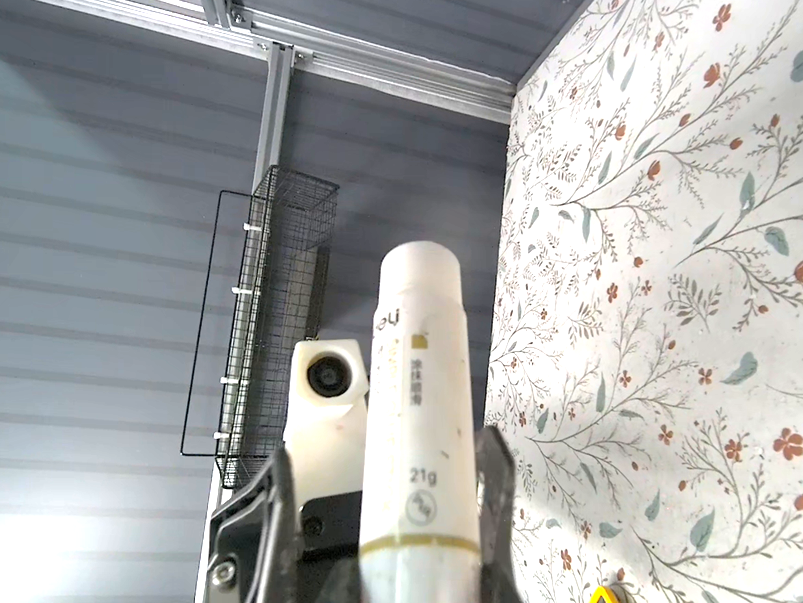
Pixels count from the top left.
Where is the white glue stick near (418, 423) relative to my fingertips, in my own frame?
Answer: right: 0.0 cm / up: 3.1 cm / forward: 1.1 cm
